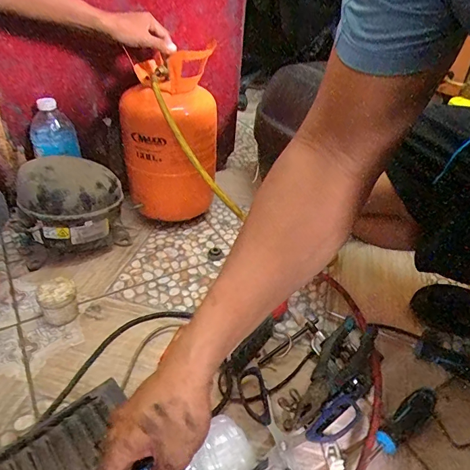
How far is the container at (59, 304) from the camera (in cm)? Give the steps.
Endpoints: (57, 277), (57, 326)
True size: about 7.9 cm
Apparent size = 326 - 277 = 49 px
Focal length: about 390 px
Depth = focal length * true size / apparent size = 390 * 7.9 / 49 = 62.9 cm
